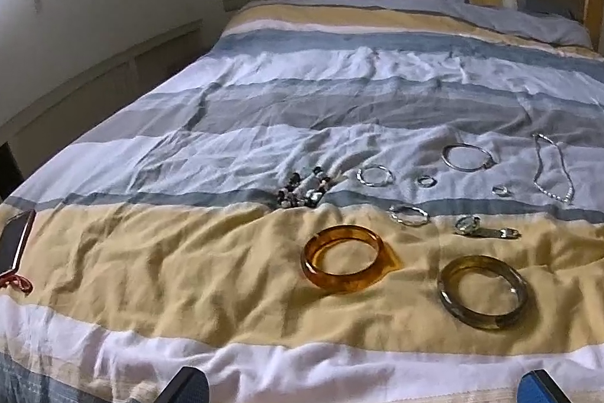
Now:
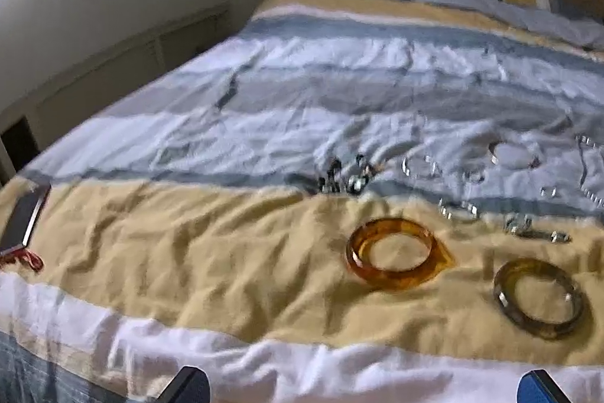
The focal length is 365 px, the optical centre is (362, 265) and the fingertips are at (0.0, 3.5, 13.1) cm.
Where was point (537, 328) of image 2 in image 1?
[479, 321]
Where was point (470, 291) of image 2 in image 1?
[414, 290]
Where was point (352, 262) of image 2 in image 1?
[306, 269]
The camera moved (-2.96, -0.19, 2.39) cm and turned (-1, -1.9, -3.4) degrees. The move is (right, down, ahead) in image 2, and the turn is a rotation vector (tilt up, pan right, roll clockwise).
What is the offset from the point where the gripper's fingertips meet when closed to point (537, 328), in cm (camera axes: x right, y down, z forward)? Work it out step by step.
Same point in image 1: (479, 321)
Lens distortion: too large to triangulate
Depth ~ 23.2 cm
Right of the camera ~ 12.2 cm
Down from the camera ~ 4.4 cm
Offset = (right, down, depth) - fingertips = (12.2, 4.4, 23.2) - (0.0, 3.5, 13.1) = (12.2, 0.9, 10.1) cm
If I closed now, would that point be between the fingertips? no
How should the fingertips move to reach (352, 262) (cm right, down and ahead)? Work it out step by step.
Same point in image 1: (306, 269)
Lens distortion: small
With the camera's turn undone = (306, 269) rotated by (1, 1.9, 3.4) degrees = (318, 260)
Disparity in x = 318 - 352 = -34 px
Pixels from centre = 318 - 362 = -44 px
Depth = (focal length * move right - pixels from centre * move ahead) / disparity = (365 * (-2.96) - (-44) * 2.39) / (-34) = (-1080.4 - (-105.16)) / (-34) = -975.24 / (-34) = 28.7 cm
Right of the camera = (x - centre x) * depth / focal length = (352 - 362) * 28.7 / 365 = -0.8 cm
Down from the camera = (y - centre y) * depth / focal length = (262 - 265) * 28.7 / 365 = -0.2 cm
Offset = (right, down, depth) - fingertips = (-0.8, -0.2, 28.7) - (0.0, 3.5, 13.1) = (-0.8, -3.7, 15.6) cm
If I closed now, would that point be between the fingertips? no
